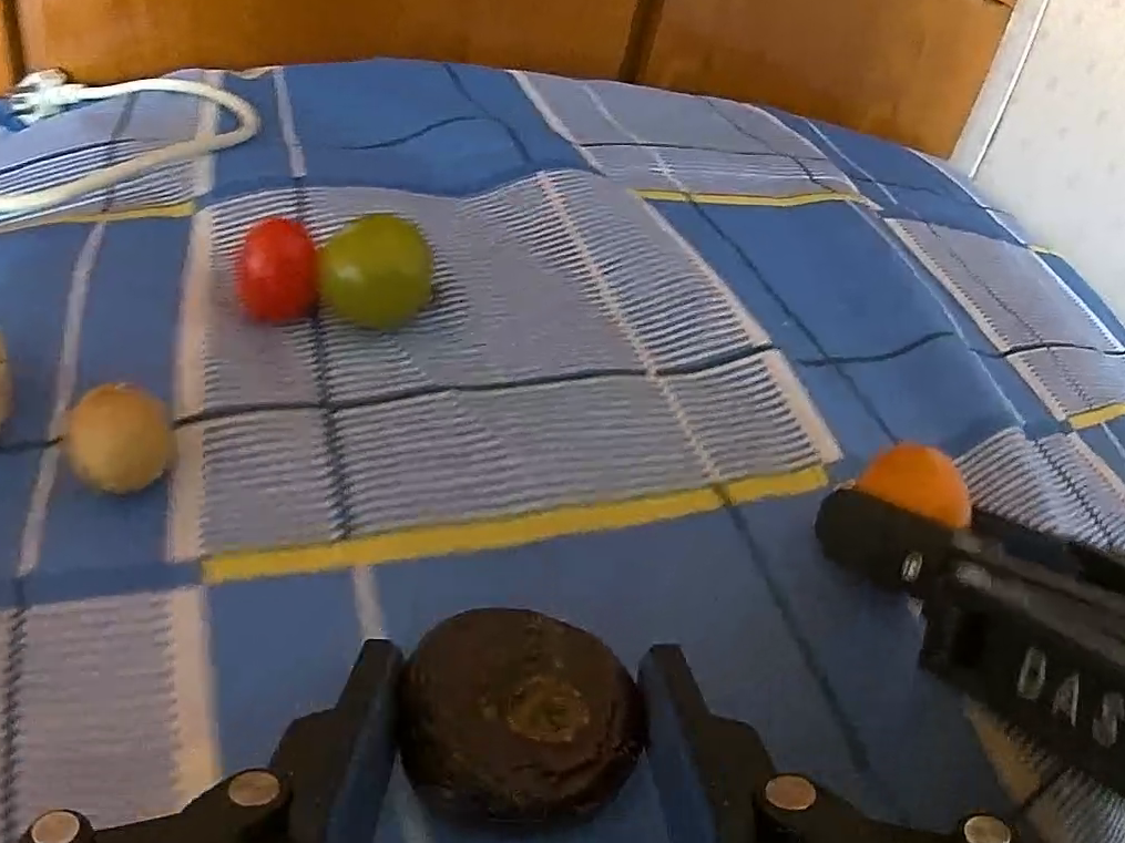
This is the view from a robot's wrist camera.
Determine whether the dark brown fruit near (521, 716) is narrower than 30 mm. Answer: no
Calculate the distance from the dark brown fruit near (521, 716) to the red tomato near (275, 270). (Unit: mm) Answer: 137 mm
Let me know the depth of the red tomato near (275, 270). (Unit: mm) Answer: 175 mm
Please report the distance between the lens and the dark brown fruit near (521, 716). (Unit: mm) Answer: 105 mm
